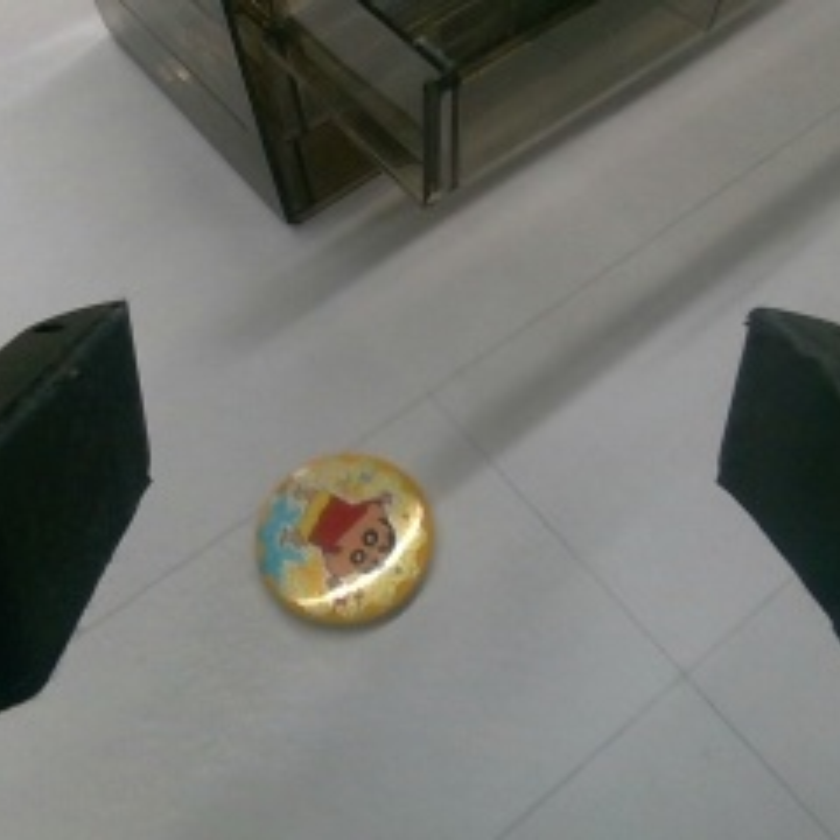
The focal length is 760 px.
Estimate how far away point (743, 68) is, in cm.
25.5
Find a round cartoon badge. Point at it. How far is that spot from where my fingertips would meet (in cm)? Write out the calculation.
Where the fingertips would meet: pixel (418, 387), depth ≈ 10.8 cm
Round cartoon badge: pixel (344, 516), depth ≈ 18.7 cm
Forward = object depth - fingertip depth = 18.7 - 10.8 = 7.9 cm
Right of the fingertips ≈ -1.5 cm
Down from the fingertips ≈ 2.8 cm
Total distance = √(forward² + right² + down²) = √(7.9² + (-1.5)² + 2.8²) = 8.5 cm
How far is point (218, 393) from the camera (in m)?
0.214
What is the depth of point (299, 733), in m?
0.170
